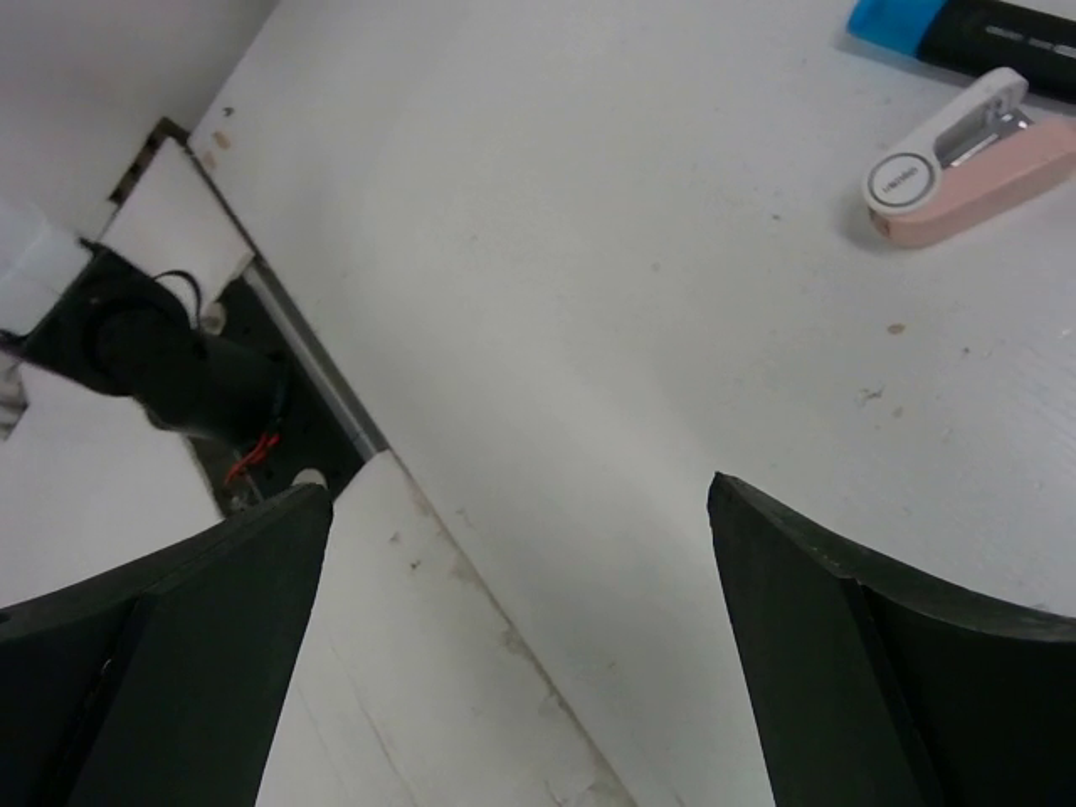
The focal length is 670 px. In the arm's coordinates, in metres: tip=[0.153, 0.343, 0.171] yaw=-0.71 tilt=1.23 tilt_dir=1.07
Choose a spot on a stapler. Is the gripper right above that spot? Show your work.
Stapler: pixel (977, 160)
Spot straight below the gripper: (711, 545)
Gap right in the image ≈ 0.114 m
Gap up in the image ≈ 0.123 m
Image right, in the arm's axes = (cos(yaw), sin(yaw)) = (cos(-0.71), sin(-0.71)) = (0.758, -0.652)
Image up, in the arm's axes = (-sin(yaw), cos(yaw)) = (0.652, 0.758)
Move = gap right · image right + gap up · image up = 0.114 · (0.758, -0.652) + 0.123 · (0.652, 0.758) = (0.167, 0.019) m
Goal = tip + move = (0.153, 0.343) + (0.167, 0.019) = (0.320, 0.362) m
Length of the move = √(0.167² + 0.019²) = 0.168 m
Lined up (within 0.02 m)? 0.168 ≥ 0.02, so no
